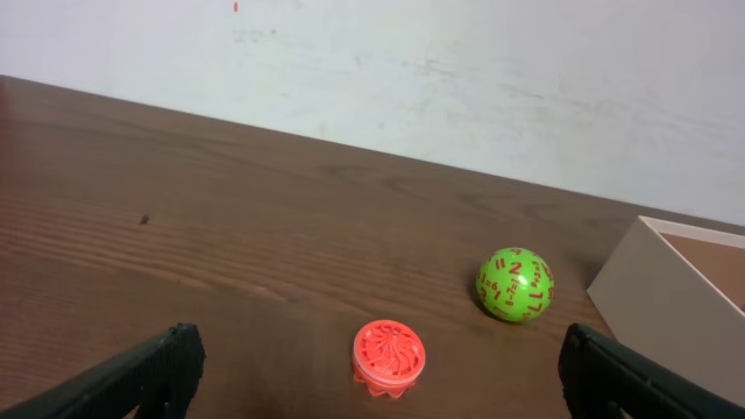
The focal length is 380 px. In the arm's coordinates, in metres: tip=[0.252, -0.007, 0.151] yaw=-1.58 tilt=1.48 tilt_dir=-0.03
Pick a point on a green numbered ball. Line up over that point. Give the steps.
Green numbered ball: pixel (516, 278)
Where the gripper would land: below the image
Gap right in the image ≈ 0.145 m
Gap up in the image ≈ 0.175 m
Image right, in the arm's axes = (cos(yaw), sin(yaw)) = (cos(-1.58), sin(-1.58)) = (-0.009, -1.000)
Image up, in the arm's axes = (-sin(yaw), cos(yaw)) = (1.000, -0.009)
Move = gap right * image right + gap up * image up = 0.145 * (-0.009, -1.000) + 0.175 * (1.000, -0.009) = (0.174, -0.147) m
New position = tip + move = (0.252, -0.007) + (0.174, -0.147) = (0.426, -0.154) m
Distance to move = sqrt(0.174^2 + (-0.147)^2) = 0.228 m
Lined up already (within 0.02 m)? 0.228 >= 0.02, so no
